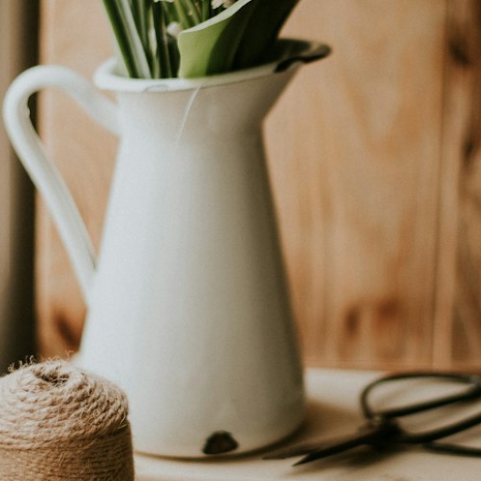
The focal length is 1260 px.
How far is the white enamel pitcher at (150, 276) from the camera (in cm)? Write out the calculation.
Edge pixels: (166, 79), (164, 458)
Actual span ≈ 25.2 cm
Span in pixels = sqrt((166 - 164)^2 + (458 - 79)^2) = 379 px
Distance = focal length * actual span / span in pixels = 1260 * 25.2 / 379 = 83.8 cm
